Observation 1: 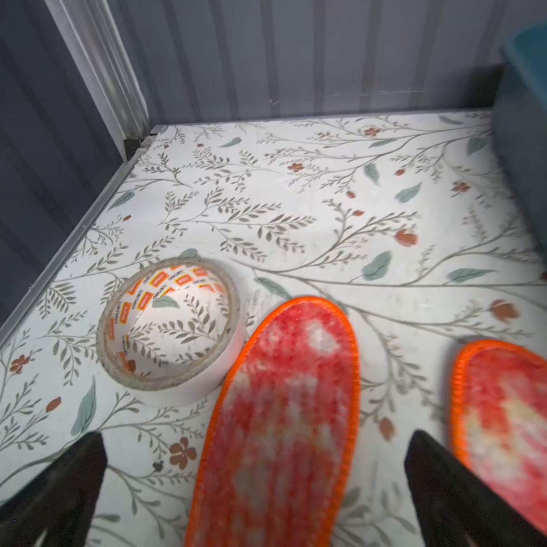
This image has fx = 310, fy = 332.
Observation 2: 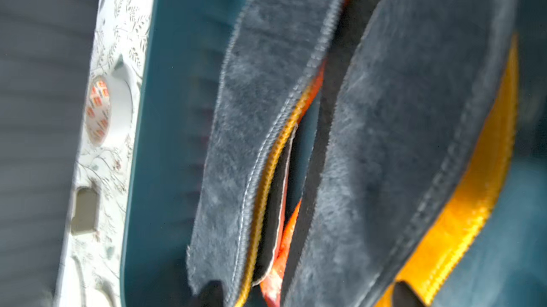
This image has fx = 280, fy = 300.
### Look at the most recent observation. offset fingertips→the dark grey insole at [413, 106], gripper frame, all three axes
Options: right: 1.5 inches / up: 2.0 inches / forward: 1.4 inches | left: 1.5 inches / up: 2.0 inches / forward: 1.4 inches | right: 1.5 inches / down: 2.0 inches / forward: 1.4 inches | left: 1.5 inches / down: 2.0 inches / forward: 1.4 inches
right: 1.5 inches / up: 2.0 inches / forward: 1.4 inches

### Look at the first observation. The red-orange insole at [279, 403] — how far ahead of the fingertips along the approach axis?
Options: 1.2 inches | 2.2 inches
2.2 inches

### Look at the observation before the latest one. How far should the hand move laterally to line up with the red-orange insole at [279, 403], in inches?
Right: 0.6 inches.

